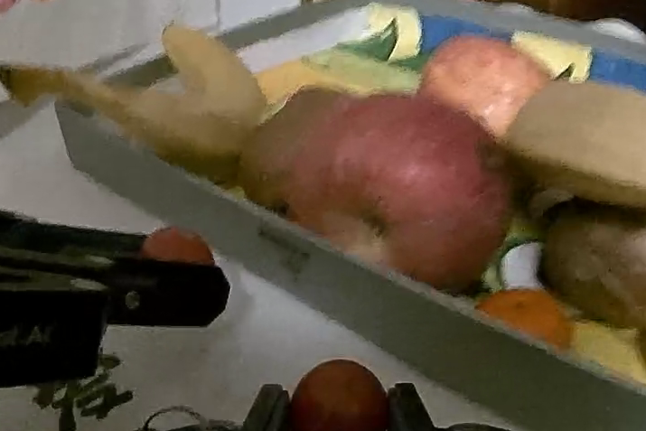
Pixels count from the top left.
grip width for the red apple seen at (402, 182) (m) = 0.067
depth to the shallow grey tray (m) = 0.158
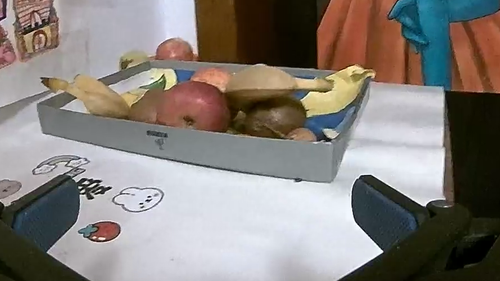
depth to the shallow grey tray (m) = 0.342
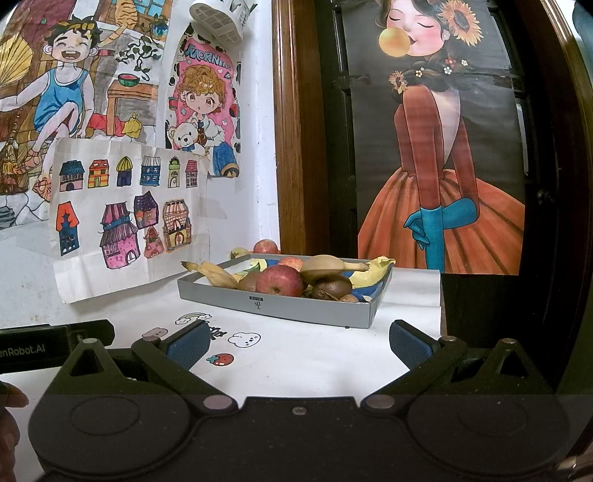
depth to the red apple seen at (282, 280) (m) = 0.390
